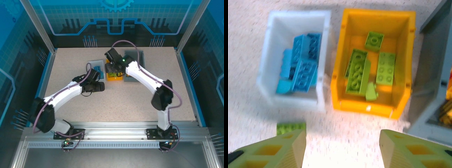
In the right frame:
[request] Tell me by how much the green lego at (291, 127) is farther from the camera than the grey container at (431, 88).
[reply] ~10.3 centimeters.
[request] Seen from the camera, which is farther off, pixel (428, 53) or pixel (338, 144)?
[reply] Pixel (338, 144).
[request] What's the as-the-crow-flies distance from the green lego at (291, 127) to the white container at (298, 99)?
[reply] ~7.1 centimeters.
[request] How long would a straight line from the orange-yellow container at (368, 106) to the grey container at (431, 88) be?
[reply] ~10.0 centimeters.
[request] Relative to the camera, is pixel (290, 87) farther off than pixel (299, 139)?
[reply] Yes.
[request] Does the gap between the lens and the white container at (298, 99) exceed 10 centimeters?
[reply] Yes.
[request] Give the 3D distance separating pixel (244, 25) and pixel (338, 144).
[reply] ~38.1 centimeters.
